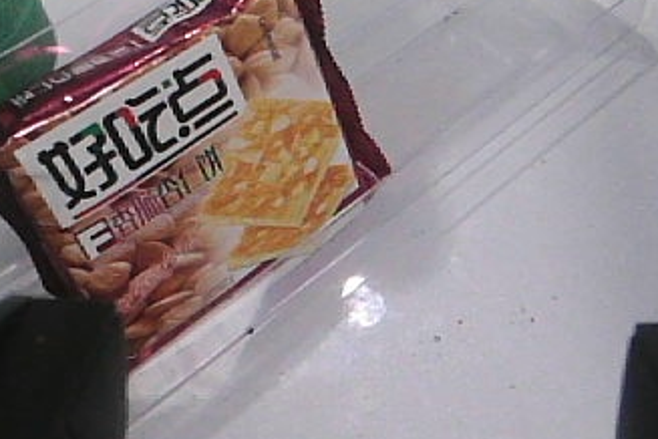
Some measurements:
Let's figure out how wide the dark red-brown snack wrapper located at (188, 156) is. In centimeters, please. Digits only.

13

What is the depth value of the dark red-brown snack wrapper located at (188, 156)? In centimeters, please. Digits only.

36

